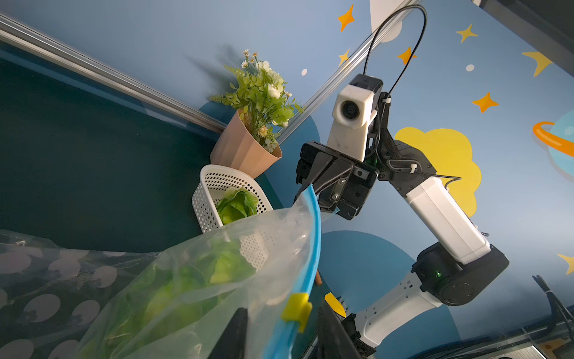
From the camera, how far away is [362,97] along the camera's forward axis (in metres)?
0.186

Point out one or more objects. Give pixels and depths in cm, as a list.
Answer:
- yellow slider (297, 307): 7.6 cm

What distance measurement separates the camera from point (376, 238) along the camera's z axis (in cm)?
77.5

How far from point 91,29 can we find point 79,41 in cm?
3.2

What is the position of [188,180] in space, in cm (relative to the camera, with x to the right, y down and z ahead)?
(-24.6, -3.6, 52.1)

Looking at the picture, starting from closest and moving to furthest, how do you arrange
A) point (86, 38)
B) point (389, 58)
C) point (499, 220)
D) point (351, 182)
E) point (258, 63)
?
point (351, 182) < point (86, 38) < point (258, 63) < point (499, 220) < point (389, 58)

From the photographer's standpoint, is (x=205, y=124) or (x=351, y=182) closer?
(x=351, y=182)

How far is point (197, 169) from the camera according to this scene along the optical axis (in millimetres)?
573

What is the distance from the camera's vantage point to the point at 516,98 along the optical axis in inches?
24.29

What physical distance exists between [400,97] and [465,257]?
0.616 meters

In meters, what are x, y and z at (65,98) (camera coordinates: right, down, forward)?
(-0.426, -0.180, 0.394)

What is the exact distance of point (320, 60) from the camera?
2.418 feet

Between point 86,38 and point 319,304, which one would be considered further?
point 319,304

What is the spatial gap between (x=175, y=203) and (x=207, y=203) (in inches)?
3.26

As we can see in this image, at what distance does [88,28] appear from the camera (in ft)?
1.240

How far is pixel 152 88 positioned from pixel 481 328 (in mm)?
1160

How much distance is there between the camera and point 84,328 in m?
0.234

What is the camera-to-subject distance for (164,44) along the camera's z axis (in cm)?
45.7
